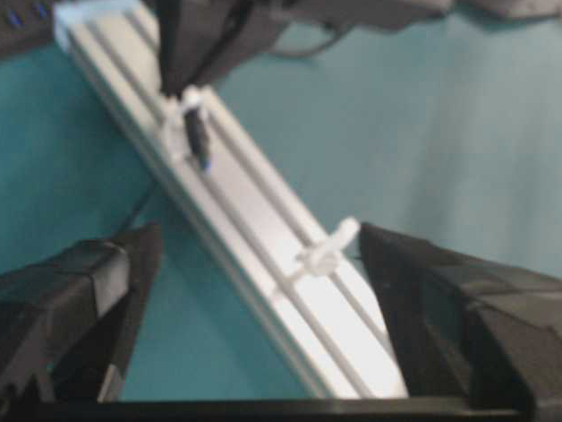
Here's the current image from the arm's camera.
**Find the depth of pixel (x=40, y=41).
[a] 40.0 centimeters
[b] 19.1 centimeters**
a

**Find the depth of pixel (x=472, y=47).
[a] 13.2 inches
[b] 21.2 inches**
b

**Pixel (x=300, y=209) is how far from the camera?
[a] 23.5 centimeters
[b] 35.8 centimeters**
b

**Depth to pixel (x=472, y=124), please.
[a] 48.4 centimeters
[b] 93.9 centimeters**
a

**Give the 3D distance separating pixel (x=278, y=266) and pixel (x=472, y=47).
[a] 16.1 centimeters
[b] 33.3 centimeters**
b

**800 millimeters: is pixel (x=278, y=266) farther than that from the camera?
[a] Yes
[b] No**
b

